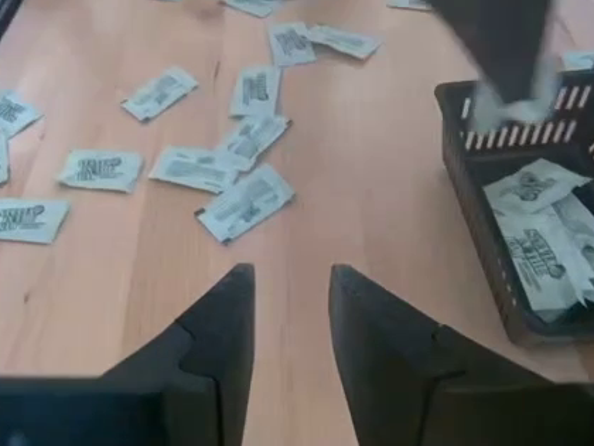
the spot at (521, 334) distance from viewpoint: 22.0 cm
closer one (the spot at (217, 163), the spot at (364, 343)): the spot at (364, 343)
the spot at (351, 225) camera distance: 28.9 cm
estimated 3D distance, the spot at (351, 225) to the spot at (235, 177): 8.7 cm
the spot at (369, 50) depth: 39.1 cm
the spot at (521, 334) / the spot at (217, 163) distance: 21.2 cm
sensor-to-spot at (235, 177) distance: 31.4 cm
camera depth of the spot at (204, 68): 38.9 cm
